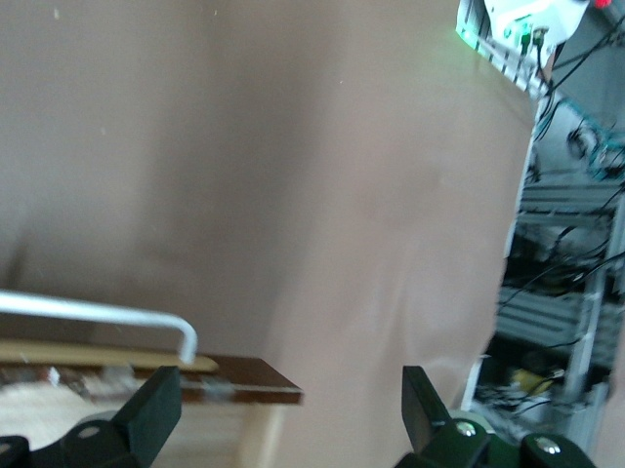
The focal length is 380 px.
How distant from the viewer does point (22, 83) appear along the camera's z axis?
0.334 metres

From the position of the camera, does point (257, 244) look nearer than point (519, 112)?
Yes

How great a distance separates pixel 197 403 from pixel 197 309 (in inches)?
7.70

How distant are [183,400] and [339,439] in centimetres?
38.7

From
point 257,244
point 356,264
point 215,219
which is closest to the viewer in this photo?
point 215,219

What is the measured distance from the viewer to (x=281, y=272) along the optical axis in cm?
48.7

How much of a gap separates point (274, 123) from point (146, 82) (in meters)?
0.147

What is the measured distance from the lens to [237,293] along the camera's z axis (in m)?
0.458

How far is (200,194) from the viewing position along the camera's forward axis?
424mm

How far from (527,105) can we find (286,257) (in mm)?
589

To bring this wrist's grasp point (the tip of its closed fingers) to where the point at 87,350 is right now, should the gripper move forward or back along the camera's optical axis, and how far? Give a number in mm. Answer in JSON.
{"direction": "forward", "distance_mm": 82}

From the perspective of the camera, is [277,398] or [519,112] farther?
[519,112]

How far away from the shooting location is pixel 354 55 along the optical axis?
514 mm

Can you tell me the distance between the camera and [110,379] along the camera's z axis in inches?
9.01

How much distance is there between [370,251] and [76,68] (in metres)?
0.410

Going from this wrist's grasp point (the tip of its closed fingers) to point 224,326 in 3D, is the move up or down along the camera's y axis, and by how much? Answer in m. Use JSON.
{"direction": "down", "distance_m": 0.043}

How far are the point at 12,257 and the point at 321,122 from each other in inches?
14.42

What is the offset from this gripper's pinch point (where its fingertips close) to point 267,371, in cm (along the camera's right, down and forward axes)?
(-3.1, 5.3, 16.1)

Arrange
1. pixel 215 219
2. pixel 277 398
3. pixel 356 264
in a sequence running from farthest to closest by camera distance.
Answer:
pixel 356 264
pixel 215 219
pixel 277 398

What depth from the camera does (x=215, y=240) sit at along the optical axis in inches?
17.24

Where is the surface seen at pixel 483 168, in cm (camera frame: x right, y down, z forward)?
(30.4, -12.7, 68.0)

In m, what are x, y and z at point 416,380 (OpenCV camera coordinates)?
(0.036, 0.051, 0.135)

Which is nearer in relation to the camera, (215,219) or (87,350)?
(87,350)

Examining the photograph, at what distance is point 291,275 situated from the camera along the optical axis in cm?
49.4

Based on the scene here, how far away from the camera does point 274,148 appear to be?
1.530 ft

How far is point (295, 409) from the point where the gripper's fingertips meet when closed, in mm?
389

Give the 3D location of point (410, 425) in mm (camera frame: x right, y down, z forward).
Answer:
(35, 68, 137)
